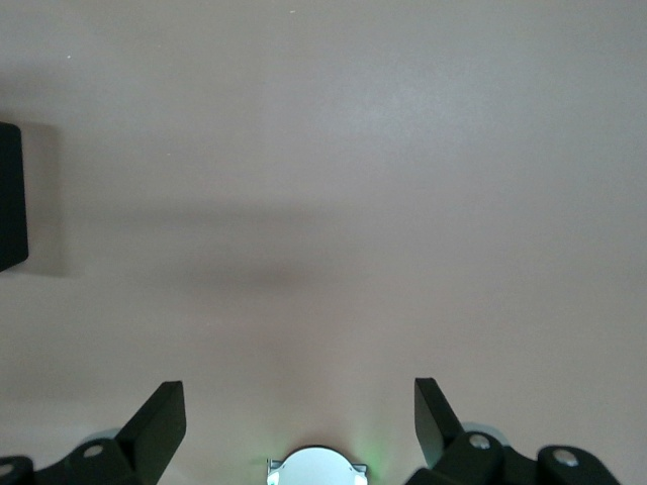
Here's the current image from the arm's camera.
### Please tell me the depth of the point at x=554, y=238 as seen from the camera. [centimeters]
62.5 cm

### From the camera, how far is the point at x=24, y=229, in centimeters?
65.0 cm

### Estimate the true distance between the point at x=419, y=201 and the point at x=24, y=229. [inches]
25.8 in

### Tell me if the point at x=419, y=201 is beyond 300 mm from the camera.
yes

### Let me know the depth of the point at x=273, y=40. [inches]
22.6 in

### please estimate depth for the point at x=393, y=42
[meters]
0.568 m

